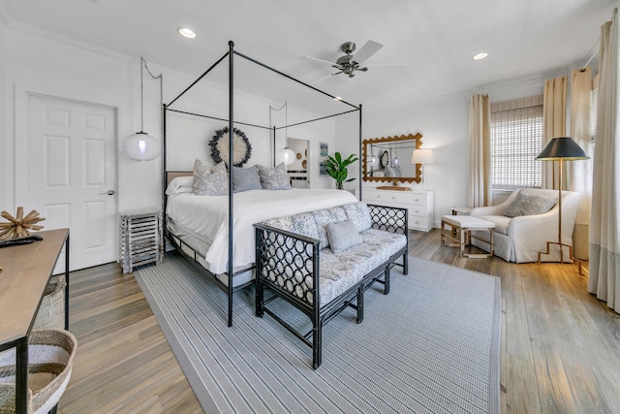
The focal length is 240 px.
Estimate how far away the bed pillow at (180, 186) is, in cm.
318.9
